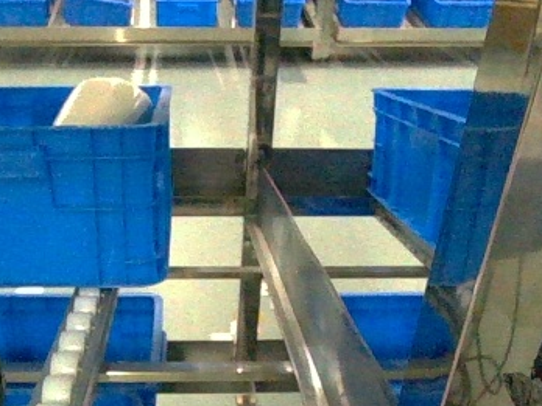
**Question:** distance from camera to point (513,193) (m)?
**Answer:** Somewhere near 0.211 m.

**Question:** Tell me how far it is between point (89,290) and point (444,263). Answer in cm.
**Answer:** Roughly 44.5 cm.

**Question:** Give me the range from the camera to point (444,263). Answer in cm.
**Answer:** It's roughly 25.1 cm from the lens.

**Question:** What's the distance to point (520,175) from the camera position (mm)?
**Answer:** It's 207 mm away.

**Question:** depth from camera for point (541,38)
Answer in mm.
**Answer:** Roughly 192 mm.

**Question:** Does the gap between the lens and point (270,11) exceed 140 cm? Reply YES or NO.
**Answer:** NO

